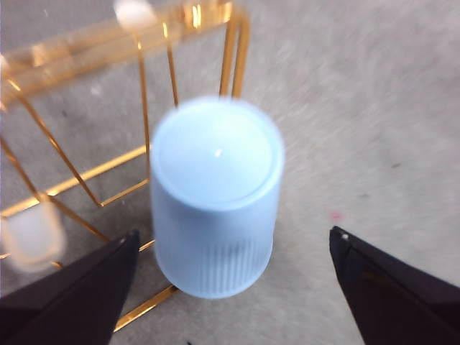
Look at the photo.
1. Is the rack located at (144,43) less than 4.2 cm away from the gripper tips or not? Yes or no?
No
